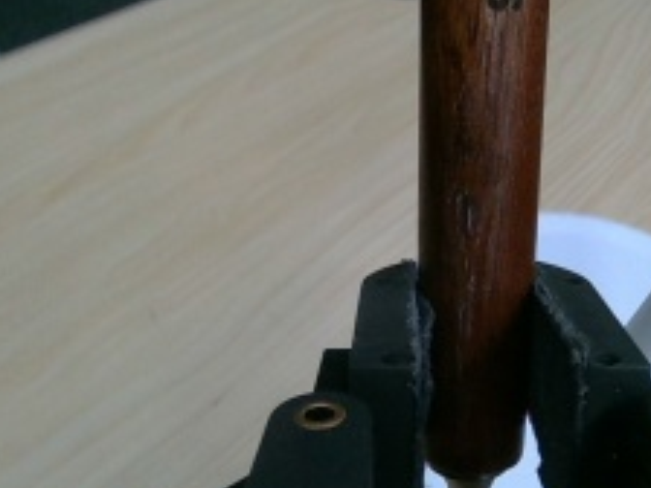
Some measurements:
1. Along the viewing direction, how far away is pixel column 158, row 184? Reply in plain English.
Around 35.1 cm.
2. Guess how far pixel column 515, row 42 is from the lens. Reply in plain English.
Somewhere near 8.0 cm.
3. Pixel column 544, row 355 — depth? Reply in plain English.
Looks like 8.3 cm.
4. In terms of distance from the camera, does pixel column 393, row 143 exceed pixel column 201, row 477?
yes
